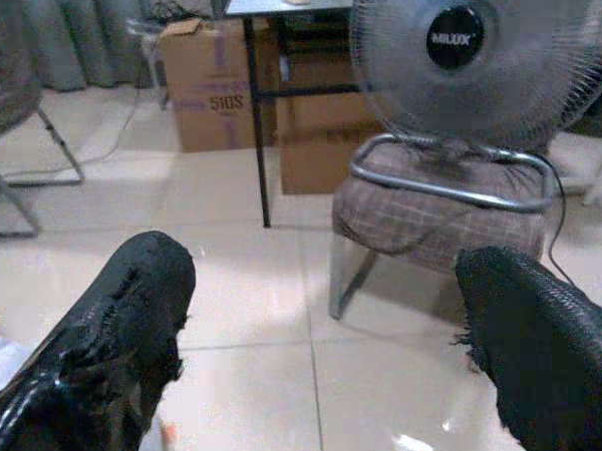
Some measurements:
Operator: quick q: the point at (565, 45) farther from cam than the point at (195, 443)?
Robot: no
Operator: How far back from the lens is the point at (550, 104)? Use a full sentence.
Robot: The z-distance from the camera to the point at (550, 104) is 69.9 cm.
Operator: The point at (389, 335) or the point at (383, 11), which one's closer? Use a full sentence.
Robot: Of the point at (383, 11) and the point at (389, 335), nearest the camera position is the point at (383, 11).
